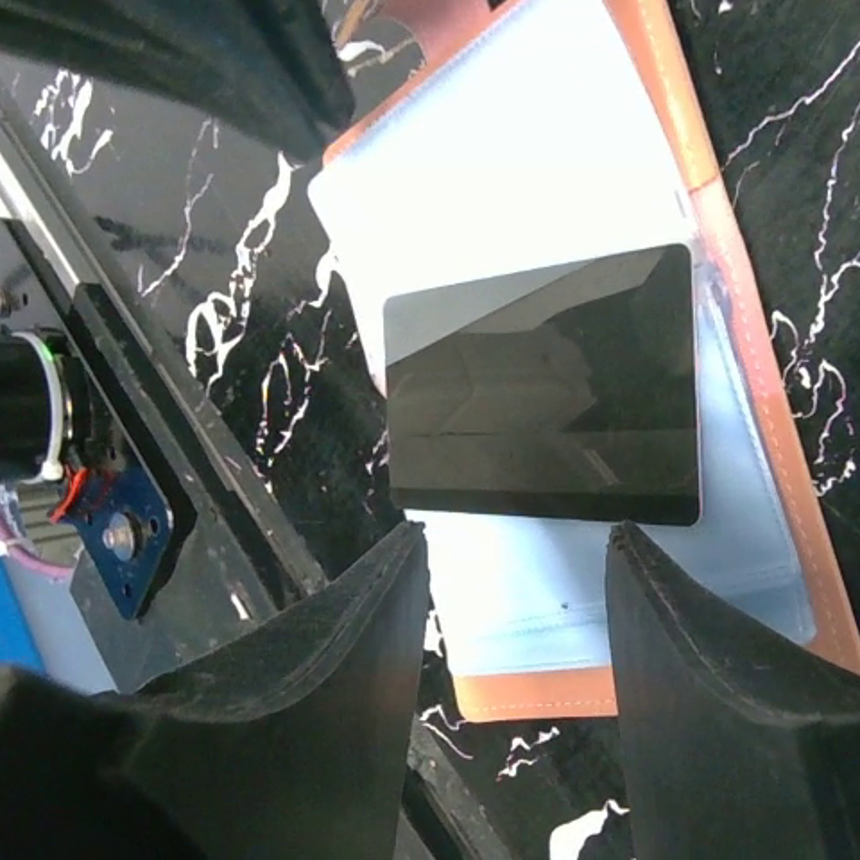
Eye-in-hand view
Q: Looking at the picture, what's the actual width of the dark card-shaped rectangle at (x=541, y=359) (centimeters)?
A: Approximately 5.4 cm.
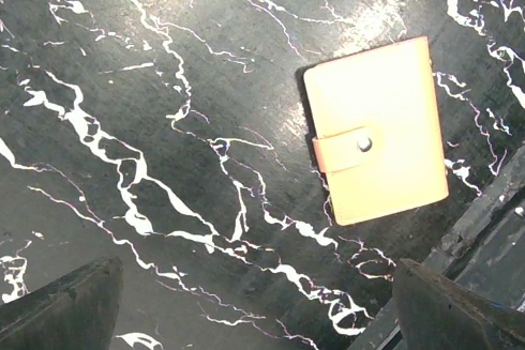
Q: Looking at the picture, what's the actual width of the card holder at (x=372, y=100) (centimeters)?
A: Approximately 8.2 cm.
